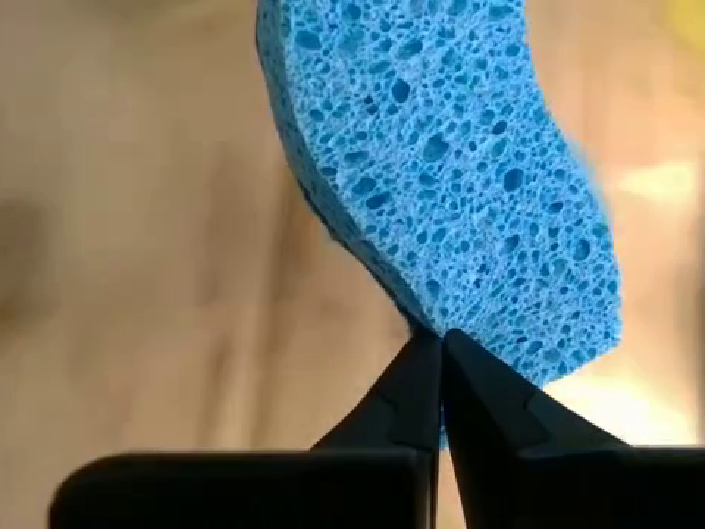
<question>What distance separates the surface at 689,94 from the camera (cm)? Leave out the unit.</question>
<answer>28.1</answer>
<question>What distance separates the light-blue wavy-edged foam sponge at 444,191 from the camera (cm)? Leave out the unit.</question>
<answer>9.9</answer>
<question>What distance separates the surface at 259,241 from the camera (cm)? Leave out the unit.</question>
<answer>14.9</answer>
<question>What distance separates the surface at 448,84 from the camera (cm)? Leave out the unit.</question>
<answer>9.7</answer>
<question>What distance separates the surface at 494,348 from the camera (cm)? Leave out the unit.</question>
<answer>10.7</answer>
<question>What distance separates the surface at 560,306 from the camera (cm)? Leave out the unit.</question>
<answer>11.1</answer>
